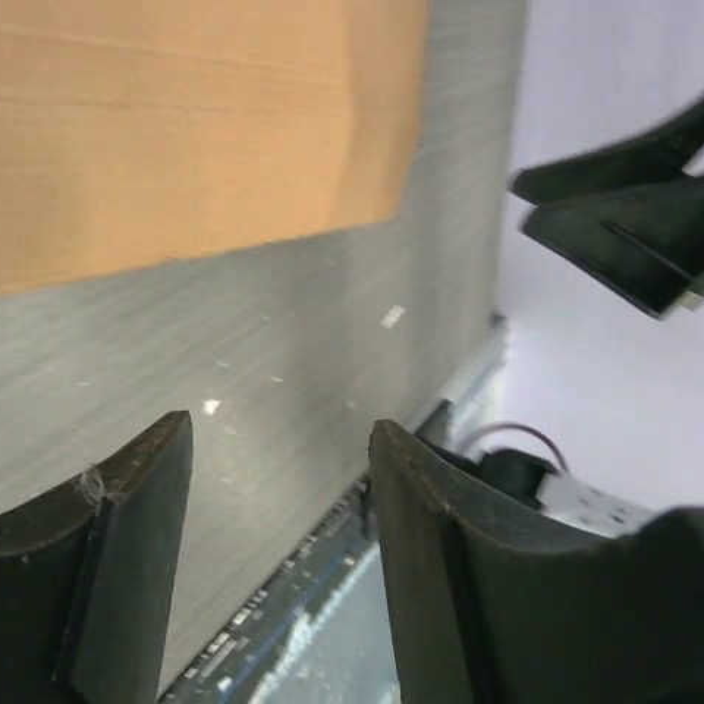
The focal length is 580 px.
<question>how much distance between gripper fingers and the brown cardboard box seen at (131, 132)
Use millimeters.</question>
<answer>105 mm</answer>
